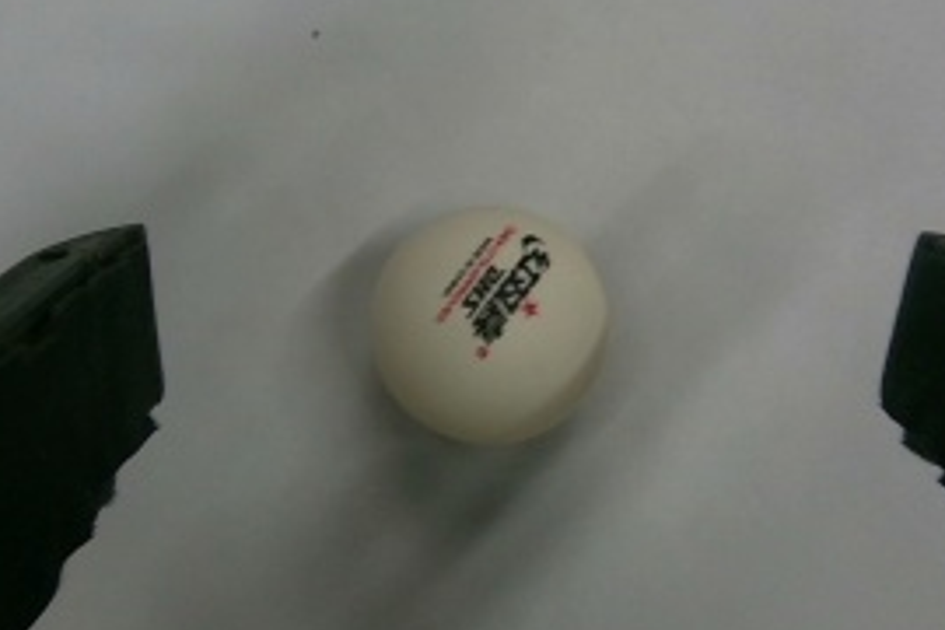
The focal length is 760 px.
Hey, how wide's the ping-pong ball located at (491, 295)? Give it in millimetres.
37 mm
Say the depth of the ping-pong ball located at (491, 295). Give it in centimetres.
11.2 cm
